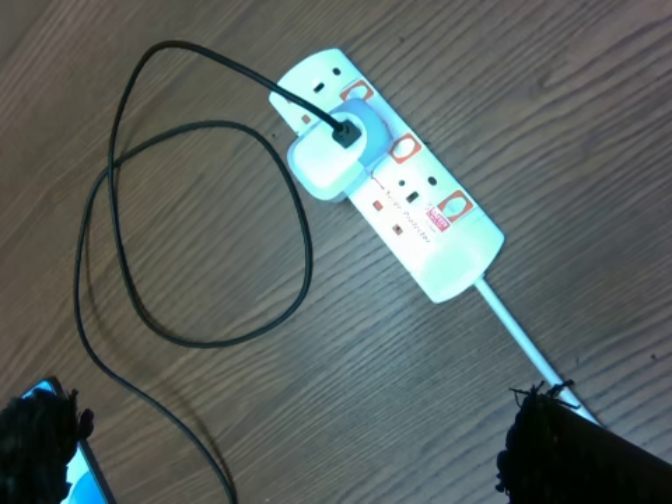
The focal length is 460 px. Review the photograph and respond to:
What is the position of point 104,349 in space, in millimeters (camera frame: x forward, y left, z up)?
(421, 224, -94)

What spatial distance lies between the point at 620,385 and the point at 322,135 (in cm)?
25.8

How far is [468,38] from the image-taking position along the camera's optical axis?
0.337m

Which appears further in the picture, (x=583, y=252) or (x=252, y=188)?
(x=252, y=188)

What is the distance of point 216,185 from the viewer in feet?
1.278

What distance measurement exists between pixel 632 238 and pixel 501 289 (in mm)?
86

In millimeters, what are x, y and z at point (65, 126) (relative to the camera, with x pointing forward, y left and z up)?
(432, 272, 126)

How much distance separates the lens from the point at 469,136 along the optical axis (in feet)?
1.107

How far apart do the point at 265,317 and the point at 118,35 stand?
0.994 ft

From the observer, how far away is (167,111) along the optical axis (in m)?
0.401

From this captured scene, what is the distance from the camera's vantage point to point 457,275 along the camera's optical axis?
316 millimetres

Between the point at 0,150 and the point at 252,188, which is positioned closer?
the point at 252,188

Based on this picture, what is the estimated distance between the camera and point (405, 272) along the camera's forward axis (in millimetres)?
350

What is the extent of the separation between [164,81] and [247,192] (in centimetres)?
13.4

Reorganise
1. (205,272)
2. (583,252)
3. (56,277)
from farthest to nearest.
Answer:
(56,277)
(205,272)
(583,252)

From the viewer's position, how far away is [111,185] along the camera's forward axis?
412 mm

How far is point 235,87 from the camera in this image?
1.260ft

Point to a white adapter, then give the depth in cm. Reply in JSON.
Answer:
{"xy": [326, 158], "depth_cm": 30.5}
